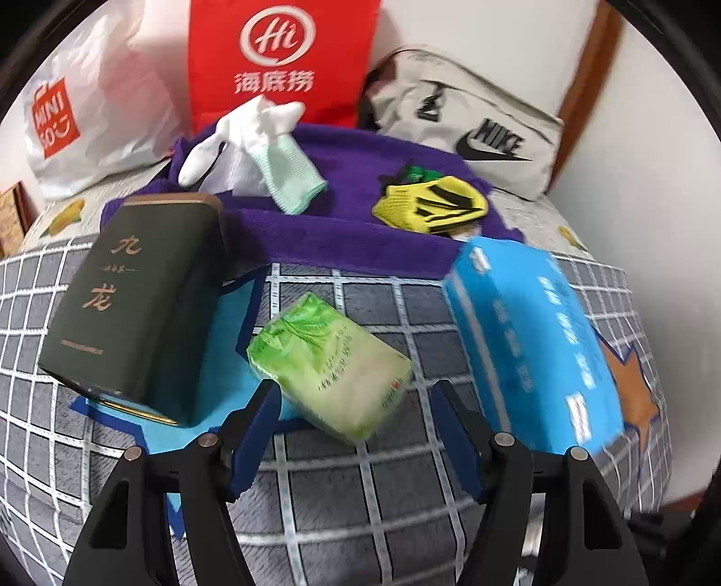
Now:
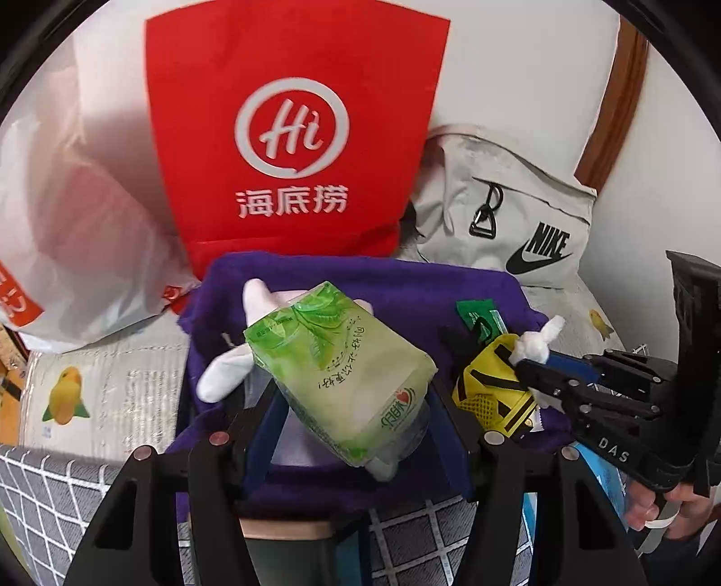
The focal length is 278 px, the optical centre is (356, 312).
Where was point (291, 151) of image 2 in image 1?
[274, 48]
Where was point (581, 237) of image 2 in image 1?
[541, 150]
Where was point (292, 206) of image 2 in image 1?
[272, 85]
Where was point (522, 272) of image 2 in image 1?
[474, 159]
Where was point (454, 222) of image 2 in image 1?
[405, 111]
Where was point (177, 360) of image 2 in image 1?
hidden
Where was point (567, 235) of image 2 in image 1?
[520, 139]
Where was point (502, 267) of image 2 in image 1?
[451, 149]
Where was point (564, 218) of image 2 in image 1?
[516, 125]
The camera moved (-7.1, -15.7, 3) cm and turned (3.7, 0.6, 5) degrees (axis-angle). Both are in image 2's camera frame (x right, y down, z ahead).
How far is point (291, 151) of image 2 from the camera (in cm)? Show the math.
Same point in image 1: (274, 48)
Lens distortion: too large to triangulate
Estimated depth ≈ 18.5 cm
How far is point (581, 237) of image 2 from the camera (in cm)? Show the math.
Same point in image 1: (541, 150)
Lens distortion: too large to triangulate
Estimated depth ≈ 31.3 cm
